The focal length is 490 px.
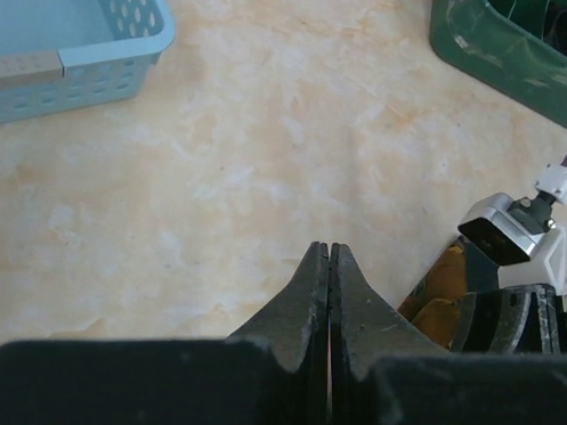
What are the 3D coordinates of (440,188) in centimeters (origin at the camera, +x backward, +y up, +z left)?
(-43.8, 2.2, -14.4)

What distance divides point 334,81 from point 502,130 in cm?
20.0

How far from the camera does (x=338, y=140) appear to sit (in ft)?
1.34

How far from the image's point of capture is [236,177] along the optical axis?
0.36 meters

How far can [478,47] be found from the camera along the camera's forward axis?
454mm

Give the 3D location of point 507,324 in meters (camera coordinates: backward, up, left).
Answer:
(-0.268, -0.063, -0.126)

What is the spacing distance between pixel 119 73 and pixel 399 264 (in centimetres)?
25.0

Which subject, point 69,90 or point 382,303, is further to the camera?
point 69,90

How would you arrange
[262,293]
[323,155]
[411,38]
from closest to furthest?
[262,293] < [323,155] < [411,38]

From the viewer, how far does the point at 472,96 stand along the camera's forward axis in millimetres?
493

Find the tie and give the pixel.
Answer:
[440,295]

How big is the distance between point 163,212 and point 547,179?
24.6 centimetres

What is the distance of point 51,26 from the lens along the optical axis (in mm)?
343

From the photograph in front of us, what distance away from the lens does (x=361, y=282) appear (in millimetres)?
112

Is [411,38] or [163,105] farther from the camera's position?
[411,38]

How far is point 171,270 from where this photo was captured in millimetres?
327

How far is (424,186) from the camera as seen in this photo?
0.43m

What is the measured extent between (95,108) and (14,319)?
5.53 inches
